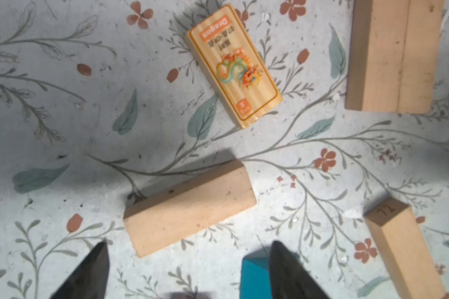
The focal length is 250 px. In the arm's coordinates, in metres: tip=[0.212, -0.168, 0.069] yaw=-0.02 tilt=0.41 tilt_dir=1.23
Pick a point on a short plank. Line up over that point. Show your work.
Short plank: at (199, 203)
Where the gripper would land: (174, 204)
Gap right in the picture ~ 0.014 m
Gap up in the picture ~ 0.000 m
Picture right, in the arm's axes = (cos(yaw), sin(yaw)) = (cos(-0.02), sin(-0.02)) = (1.000, -0.020)
Picture up, in the arm's axes = (-sin(yaw), cos(yaw)) = (0.020, 1.000)
Move = gap right * picture right + gap up * picture up = 0.014 * (1.000, -0.020) + 0.000 * (0.020, 1.000) = (0.014, 0.000) m
Target = tip + move = (0.212, -0.168) + (0.014, 0.000) = (0.226, -0.168) m
Distance to move = sqrt(0.014**2 + 0.000**2) = 0.014 m
Lined up already (within 0.02 m)? 0.014 < 0.02, so yes
